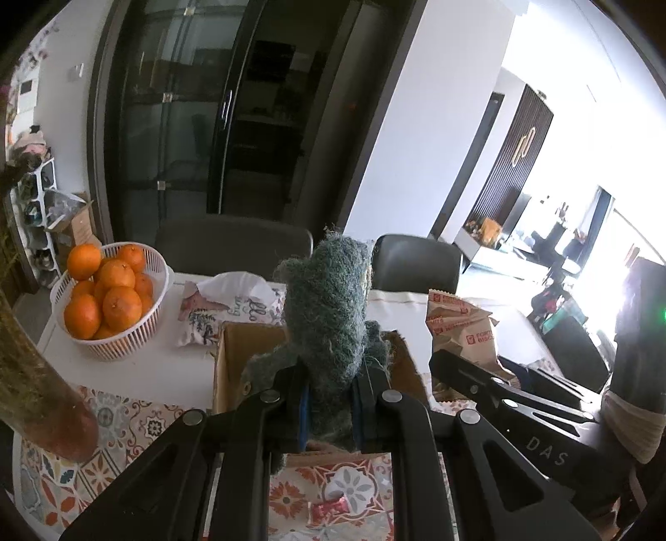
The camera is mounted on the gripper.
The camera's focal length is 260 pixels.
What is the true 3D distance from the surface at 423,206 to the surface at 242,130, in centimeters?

My estimate is 228 cm.

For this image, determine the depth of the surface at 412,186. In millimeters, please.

It's 1373 mm away.

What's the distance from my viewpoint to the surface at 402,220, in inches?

Looks like 60 in.

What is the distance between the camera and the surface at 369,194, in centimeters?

It's 136 cm away.

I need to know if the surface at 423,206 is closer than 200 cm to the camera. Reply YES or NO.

YES

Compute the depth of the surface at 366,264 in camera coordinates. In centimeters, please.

It's 9 cm away.

